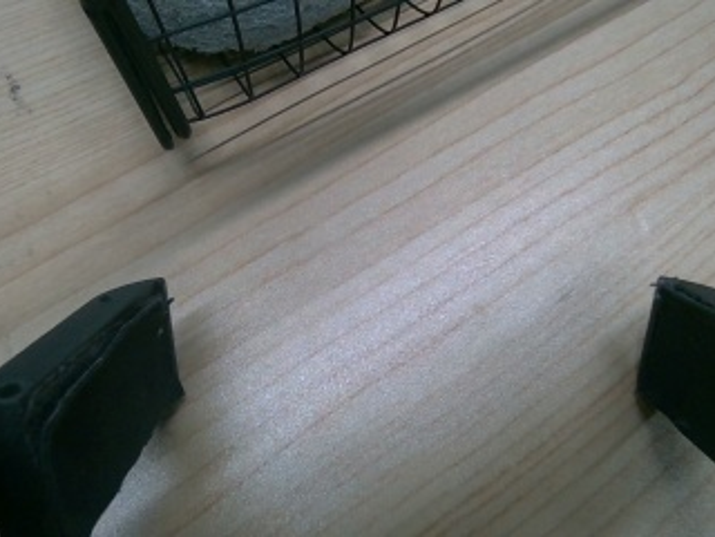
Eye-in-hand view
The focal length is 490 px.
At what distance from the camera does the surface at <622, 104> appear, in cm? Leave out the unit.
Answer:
12.7
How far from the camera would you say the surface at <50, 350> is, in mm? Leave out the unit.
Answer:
61
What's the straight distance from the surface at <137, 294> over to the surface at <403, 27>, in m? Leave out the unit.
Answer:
0.103
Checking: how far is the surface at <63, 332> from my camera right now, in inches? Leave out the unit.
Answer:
2.6
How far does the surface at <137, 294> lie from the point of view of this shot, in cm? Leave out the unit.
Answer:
7.7
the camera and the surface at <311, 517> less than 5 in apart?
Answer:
yep
